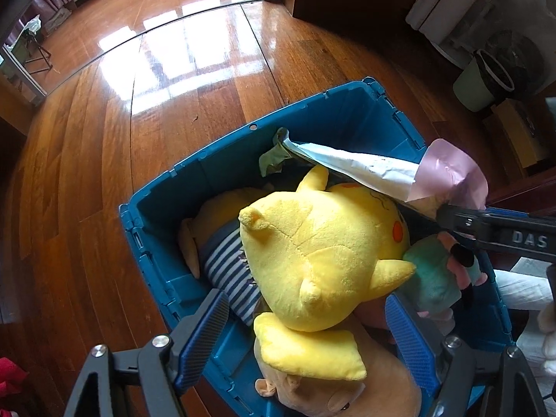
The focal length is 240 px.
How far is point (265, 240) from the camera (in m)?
0.217
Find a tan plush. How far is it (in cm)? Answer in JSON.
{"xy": [374, 412], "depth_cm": 23.0}
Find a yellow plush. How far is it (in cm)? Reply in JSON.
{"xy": [321, 251], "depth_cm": 21.5}
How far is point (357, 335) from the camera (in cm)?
27.0
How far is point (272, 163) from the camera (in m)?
0.306
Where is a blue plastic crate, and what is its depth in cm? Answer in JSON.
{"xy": [353, 117], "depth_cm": 35.7}
